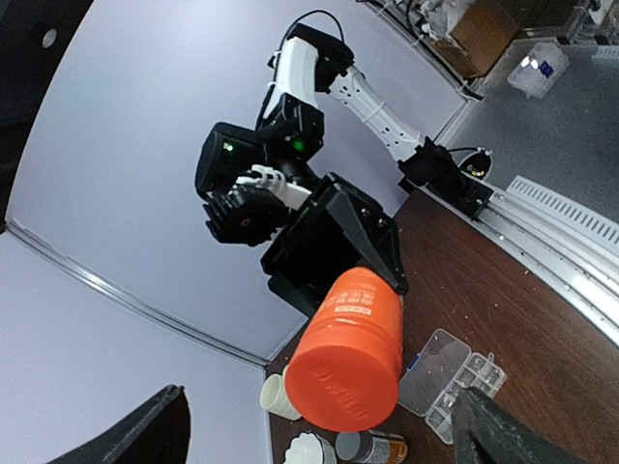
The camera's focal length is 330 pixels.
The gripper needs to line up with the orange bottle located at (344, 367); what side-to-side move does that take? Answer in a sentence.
Laterally, the orange bottle located at (344, 367) lies away from the gripper tips by 0.4 inches right.

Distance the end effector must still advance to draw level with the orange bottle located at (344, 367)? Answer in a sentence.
Measured along the approach axis, the fingertips are short of the orange bottle located at (344, 367) by 1.3 inches.

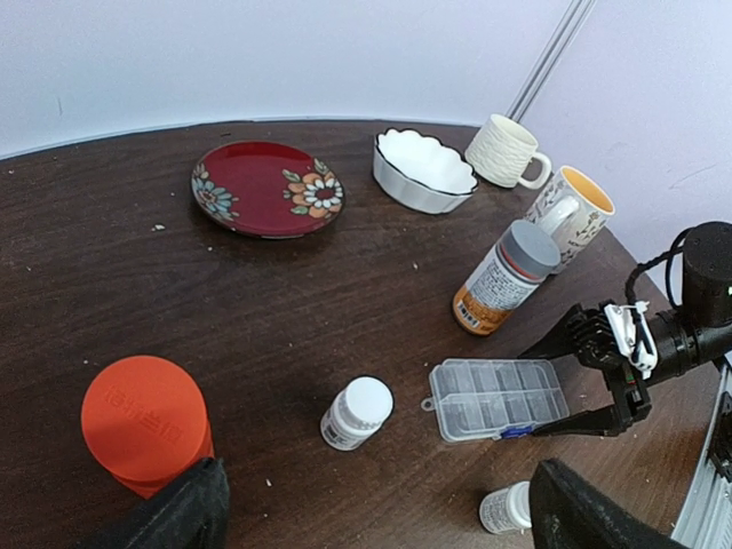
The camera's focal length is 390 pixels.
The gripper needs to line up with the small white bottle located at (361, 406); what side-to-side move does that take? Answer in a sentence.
Laterally, the small white bottle located at (361, 406) lies away from the gripper tips by 0.4 inches left.

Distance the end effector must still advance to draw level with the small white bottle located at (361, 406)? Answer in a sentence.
Measured along the approach axis, the fingertips are short of the small white bottle located at (361, 406) by 4.0 inches.

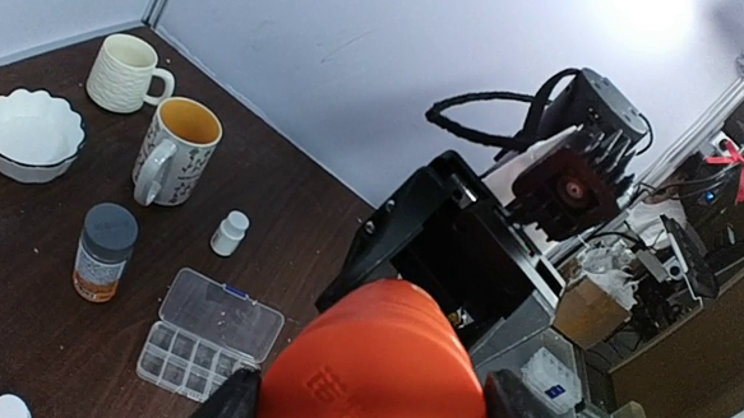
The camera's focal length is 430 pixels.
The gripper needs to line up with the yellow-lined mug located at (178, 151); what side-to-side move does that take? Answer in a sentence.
Laterally, the yellow-lined mug located at (178, 151) lies away from the gripper tips by 9.0 inches left.

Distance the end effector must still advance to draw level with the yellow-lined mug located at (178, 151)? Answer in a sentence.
Measured along the approach axis, the fingertips are short of the yellow-lined mug located at (178, 151) by 14.4 inches.

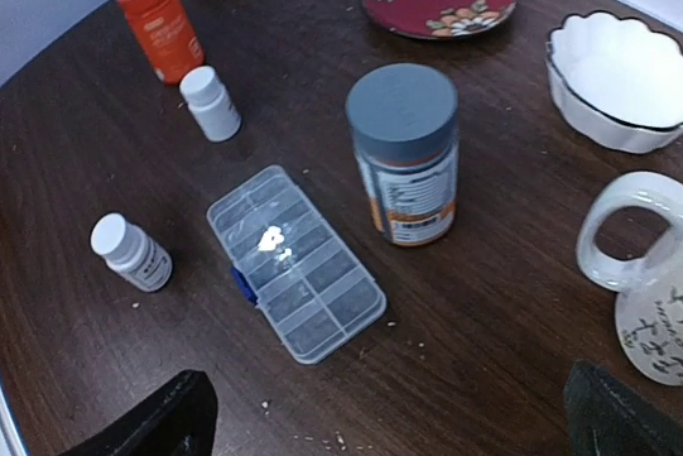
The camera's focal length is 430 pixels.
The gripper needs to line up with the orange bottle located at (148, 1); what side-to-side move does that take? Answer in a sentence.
Laterally, the orange bottle located at (148, 1) lies away from the gripper tips by 8.2 inches left.

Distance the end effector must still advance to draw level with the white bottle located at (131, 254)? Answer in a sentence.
Measured along the approach axis, the fingertips are short of the white bottle located at (131, 254) by 5.1 inches.

